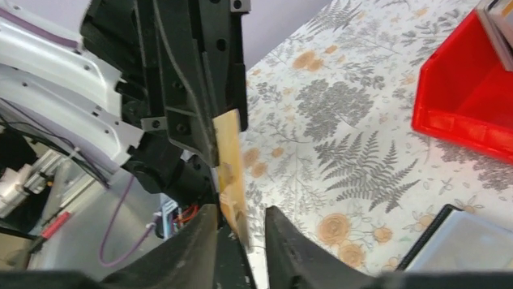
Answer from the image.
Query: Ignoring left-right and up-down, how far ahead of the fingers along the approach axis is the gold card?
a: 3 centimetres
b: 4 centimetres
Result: a
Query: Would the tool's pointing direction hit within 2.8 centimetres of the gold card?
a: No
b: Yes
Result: b
